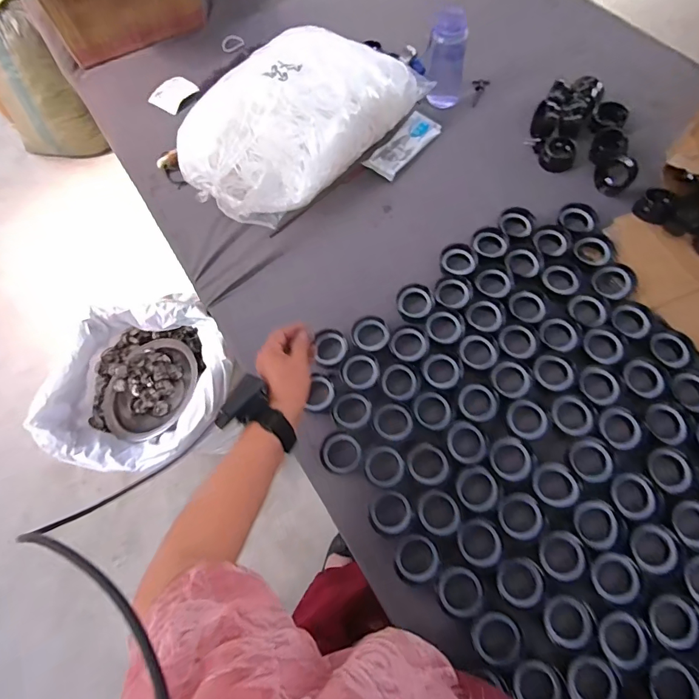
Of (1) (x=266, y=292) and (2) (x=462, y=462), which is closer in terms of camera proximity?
(2) (x=462, y=462)

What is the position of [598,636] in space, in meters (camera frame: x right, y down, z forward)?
(0.324, 0.373, 0.513)

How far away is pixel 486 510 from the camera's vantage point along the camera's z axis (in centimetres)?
59.1

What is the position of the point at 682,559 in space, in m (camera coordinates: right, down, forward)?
(0.448, 0.282, 0.530)

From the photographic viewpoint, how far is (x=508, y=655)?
1.700 feet

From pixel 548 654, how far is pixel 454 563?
5.94 inches

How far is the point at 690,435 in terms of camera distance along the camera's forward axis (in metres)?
0.600

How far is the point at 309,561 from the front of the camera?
130.2 centimetres

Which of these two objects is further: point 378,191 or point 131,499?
point 131,499

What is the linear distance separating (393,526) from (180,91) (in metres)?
1.146

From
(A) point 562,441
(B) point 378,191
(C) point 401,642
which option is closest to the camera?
(C) point 401,642

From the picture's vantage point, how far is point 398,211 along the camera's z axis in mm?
837

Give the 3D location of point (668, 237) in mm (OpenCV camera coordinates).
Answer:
(602, -211, 744)

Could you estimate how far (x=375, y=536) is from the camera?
0.584 m

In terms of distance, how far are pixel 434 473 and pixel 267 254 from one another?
0.535 meters

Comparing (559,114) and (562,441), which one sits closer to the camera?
(562,441)

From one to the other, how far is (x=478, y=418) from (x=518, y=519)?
0.158 meters

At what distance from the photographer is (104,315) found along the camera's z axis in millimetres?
1033

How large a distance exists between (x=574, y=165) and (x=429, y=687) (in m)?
0.964

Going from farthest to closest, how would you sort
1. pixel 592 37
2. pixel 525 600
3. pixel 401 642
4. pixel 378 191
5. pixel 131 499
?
1. pixel 131 499
2. pixel 592 37
3. pixel 378 191
4. pixel 525 600
5. pixel 401 642

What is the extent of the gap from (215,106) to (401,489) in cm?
77.1

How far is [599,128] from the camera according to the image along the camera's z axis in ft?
2.801

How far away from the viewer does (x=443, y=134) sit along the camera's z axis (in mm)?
911
